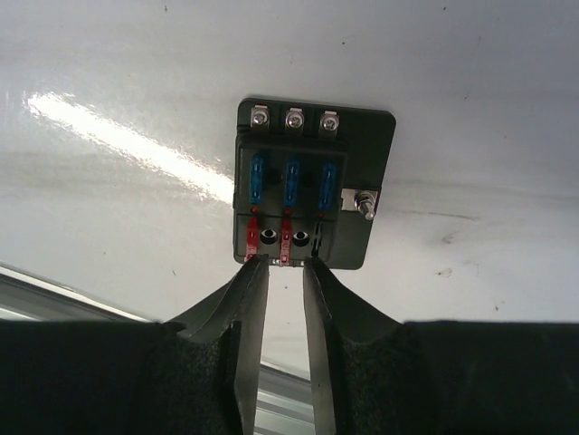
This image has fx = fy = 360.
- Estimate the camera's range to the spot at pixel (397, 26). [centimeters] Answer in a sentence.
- Relative to the camera, the spot at pixel (397, 26) sits at a depth of 14.3 centimeters.
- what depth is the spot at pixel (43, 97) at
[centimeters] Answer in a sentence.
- Looking through the camera, the spot at pixel (43, 97) is about 15.3 centimeters away.
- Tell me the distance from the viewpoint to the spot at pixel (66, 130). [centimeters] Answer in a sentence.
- The spot at pixel (66, 130) sits 16.0 centimeters from the camera.
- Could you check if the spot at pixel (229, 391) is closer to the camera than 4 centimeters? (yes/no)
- No.
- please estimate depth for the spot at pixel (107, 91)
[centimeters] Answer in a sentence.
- From the viewpoint of this photo, the spot at pixel (107, 91) is 15.2 centimeters away.
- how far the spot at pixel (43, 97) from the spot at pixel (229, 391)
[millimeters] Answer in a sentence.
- A string stretched from the spot at pixel (43, 97) to the spot at pixel (229, 391) would measure 158 millimeters.
